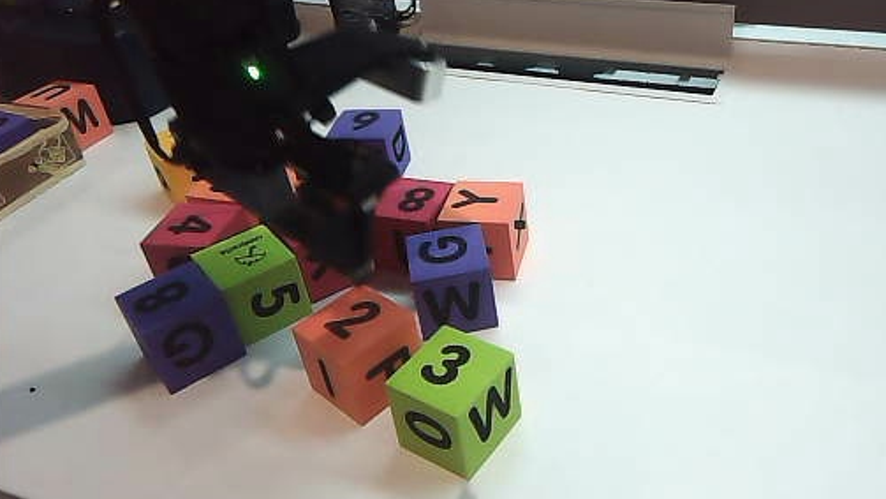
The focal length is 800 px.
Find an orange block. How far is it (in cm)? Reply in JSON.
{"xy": [353, 344], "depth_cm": 45.1}
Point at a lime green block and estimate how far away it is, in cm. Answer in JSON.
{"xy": [455, 394], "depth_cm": 41.3}
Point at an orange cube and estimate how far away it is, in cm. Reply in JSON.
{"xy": [494, 205], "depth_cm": 55.5}
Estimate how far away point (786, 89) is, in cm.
78.1
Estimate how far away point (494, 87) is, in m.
0.828
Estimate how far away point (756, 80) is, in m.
0.800
